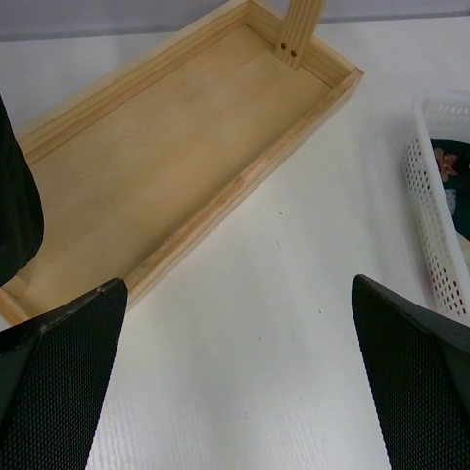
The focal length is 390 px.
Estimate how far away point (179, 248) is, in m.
0.424
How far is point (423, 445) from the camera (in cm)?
9.0
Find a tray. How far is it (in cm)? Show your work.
Pixel: (165, 148)
Edge pixels: (93, 85), (222, 219)
Apparent size = √((222 − 93)² + (219 − 85)²) = 186 px
True size ≈ 24.0 cm
Distance from the camera = focal length × true size ÷ apparent size = 390 × 24.0 ÷ 186 = 50.3 cm
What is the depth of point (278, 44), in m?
0.612
